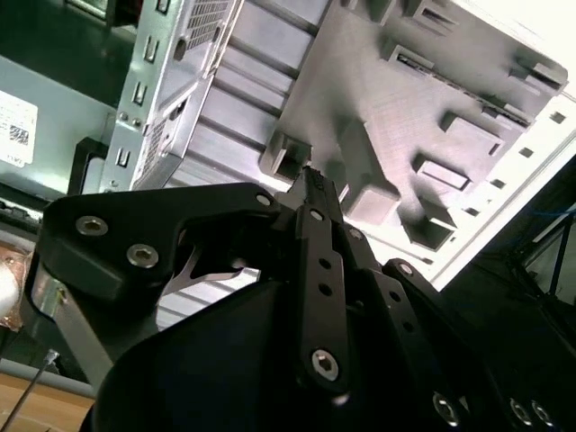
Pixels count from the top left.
<question>In terms of distance from the camera, does the spot at pixel (39, 153) exceed the spot at pixel (324, 164)? Yes or no?</question>
<answer>No.</answer>
<question>Is the spot at pixel (571, 257) further back in the scene than the spot at pixel (574, 116)? Yes or no?</question>
<answer>Yes.</answer>
<question>In the actual world, the spot at pixel (571, 257) is how far from the spot at pixel (574, 116)? Roughly is fine. Use a full sentence.</question>
<answer>The spot at pixel (574, 116) lies at a distance from the spot at pixel (571, 257) of about 128 centimeters.</answer>
<question>Which has the lower depth value, the spot at pixel (299, 223) or the spot at pixel (562, 98)? Use a full sentence.</question>
<answer>Of the spot at pixel (299, 223) and the spot at pixel (562, 98), the lower depth value goes to the spot at pixel (299, 223).</answer>
<question>i need the depth for the spot at pixel (572, 339)
Roughly is fine. Answer in a sentence.</question>
<answer>The distance from the camera to the spot at pixel (572, 339) comes out to 108 centimeters.</answer>
<question>distance from the spot at pixel (572, 339) to the spot at pixel (299, 223)? Roughly is fine. Use a full sentence.</question>
<answer>The distance of the spot at pixel (572, 339) from the spot at pixel (299, 223) is about 135 centimeters.</answer>
